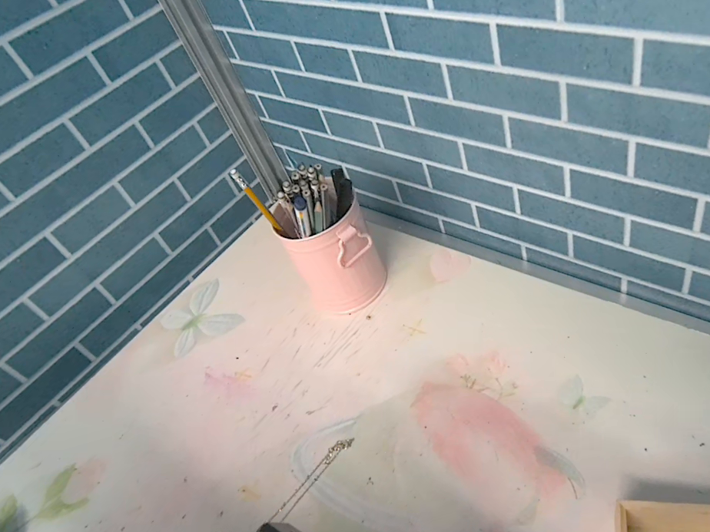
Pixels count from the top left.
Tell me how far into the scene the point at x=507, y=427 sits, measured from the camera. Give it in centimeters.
46.1 centimeters
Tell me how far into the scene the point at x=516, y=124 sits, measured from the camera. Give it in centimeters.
47.7 centimeters
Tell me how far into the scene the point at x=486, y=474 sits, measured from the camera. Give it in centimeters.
44.0 centimeters
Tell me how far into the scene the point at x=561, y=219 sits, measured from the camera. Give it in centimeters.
51.6 centimeters
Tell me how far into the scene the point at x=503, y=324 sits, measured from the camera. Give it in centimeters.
53.8 centimeters
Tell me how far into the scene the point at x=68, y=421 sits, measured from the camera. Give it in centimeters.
65.9 centimeters
